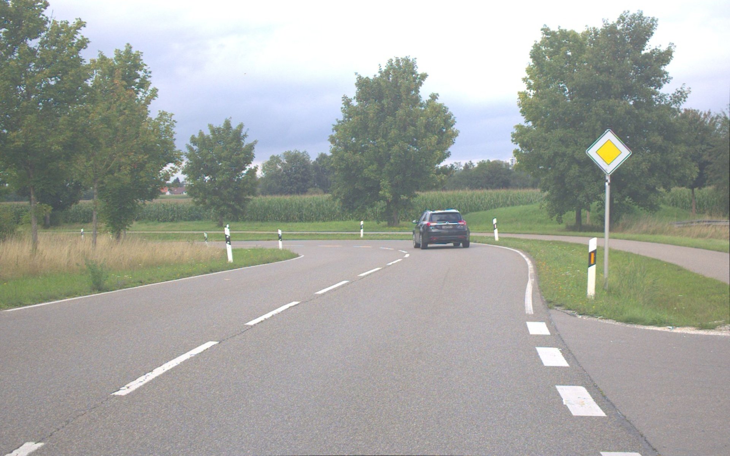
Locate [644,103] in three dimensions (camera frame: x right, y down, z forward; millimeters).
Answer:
(14001, -5892, 64622)

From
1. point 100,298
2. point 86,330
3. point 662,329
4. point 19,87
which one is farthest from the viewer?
point 19,87

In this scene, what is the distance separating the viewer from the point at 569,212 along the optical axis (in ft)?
226

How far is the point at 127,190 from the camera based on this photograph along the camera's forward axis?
48298 mm

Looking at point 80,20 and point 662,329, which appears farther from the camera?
point 80,20

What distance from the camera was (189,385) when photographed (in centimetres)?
1063

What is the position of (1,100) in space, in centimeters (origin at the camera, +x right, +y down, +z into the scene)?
(-940, -317, 3390)

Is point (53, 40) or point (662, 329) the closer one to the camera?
point (662, 329)

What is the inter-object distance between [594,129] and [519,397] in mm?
56837

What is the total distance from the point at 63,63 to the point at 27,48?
0.96 m

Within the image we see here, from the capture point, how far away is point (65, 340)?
546 inches

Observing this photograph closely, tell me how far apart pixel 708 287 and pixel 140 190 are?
26858mm

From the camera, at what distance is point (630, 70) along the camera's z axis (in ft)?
213

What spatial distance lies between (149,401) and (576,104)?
57912 mm

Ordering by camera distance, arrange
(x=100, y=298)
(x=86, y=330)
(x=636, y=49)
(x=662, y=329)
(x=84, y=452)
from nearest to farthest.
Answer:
(x=84, y=452)
(x=86, y=330)
(x=662, y=329)
(x=100, y=298)
(x=636, y=49)

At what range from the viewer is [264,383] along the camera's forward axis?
10.8 meters

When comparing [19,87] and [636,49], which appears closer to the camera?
[19,87]

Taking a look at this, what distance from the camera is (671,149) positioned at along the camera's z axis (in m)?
65.7

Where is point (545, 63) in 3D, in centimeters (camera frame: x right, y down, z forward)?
(975, -851, 6962)

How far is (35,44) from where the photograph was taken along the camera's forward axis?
33.1 metres

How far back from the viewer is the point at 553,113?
6858 centimetres

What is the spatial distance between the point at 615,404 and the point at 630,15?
5874cm

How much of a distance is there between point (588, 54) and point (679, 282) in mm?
42290
